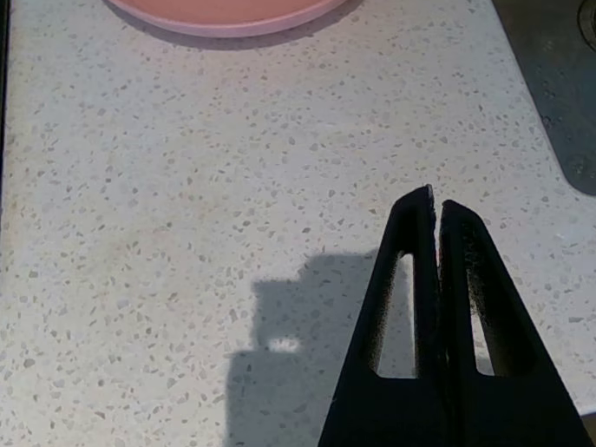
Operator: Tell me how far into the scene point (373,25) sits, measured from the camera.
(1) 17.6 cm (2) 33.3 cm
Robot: (2)
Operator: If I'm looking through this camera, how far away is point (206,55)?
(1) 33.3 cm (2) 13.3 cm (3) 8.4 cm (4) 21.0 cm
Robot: (1)
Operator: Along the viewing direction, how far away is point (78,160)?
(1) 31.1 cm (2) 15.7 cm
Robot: (1)
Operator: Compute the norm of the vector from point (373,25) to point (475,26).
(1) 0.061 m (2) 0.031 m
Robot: (1)
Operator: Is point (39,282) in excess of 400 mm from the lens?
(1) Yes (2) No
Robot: (2)
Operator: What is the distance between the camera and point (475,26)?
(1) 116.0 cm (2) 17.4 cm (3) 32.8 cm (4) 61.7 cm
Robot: (3)
